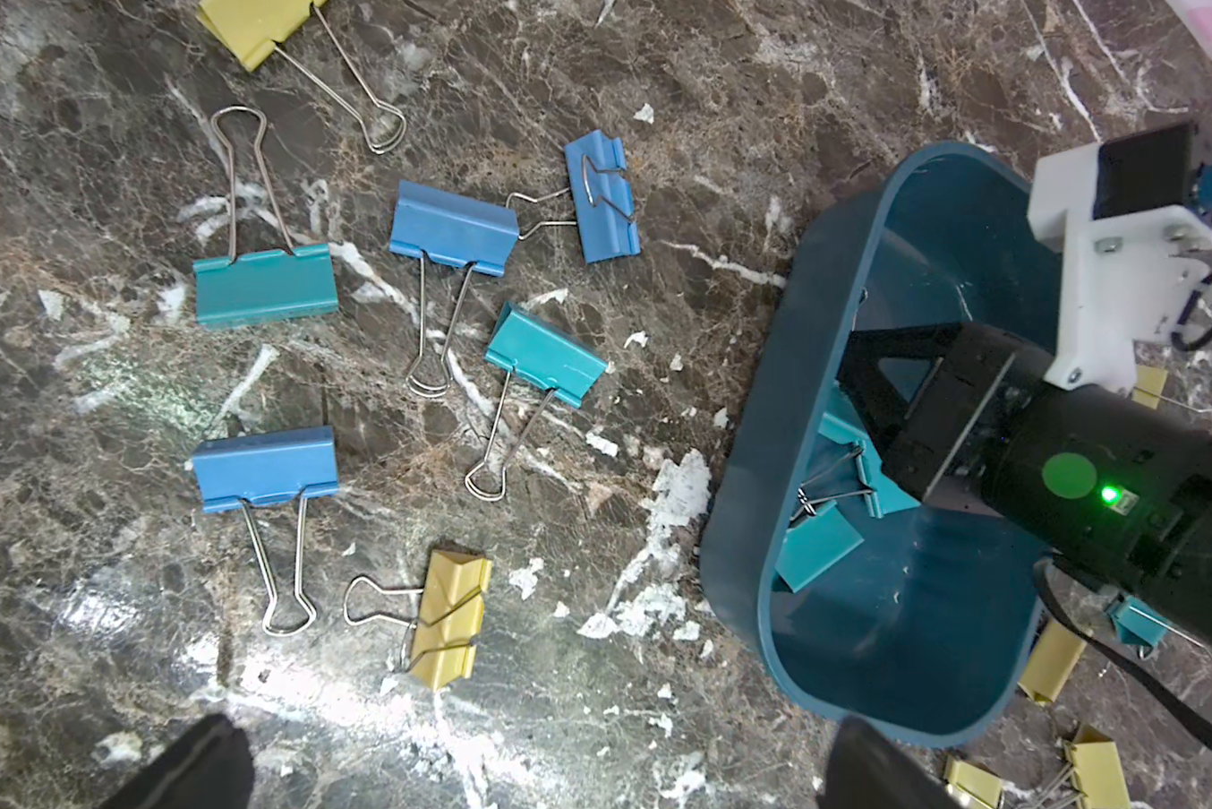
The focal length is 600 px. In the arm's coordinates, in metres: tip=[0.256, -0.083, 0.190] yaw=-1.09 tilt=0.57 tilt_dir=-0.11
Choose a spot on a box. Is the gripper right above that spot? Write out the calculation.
Box: at (735, 541)
Going straight down, the gripper lands at: (393, 528)
Error right in the picture ~ 0.146 m
Error up in the picture ~ -0.007 m
Picture right, in the arm's axes = (cos(yaw), sin(yaw)) = (cos(-1.09), sin(-1.09)) = (0.462, -0.887)
Picture up, in the arm's axes = (-sin(yaw), cos(yaw)) = (0.887, 0.462)
Move = error right * picture right + error up * picture up = 0.146 * (0.462, -0.887) + (-0.007) * (0.887, 0.462) = (0.061, -0.133) m
Goal = tip + move = (0.256, -0.083) + (0.061, -0.133) = (0.317, -0.216) m
Distance to move = sqrt(0.061**2 + (-0.133)**2) = 0.146 m
Lined up (within 0.02 m)? 0.146 >= 0.02, so no
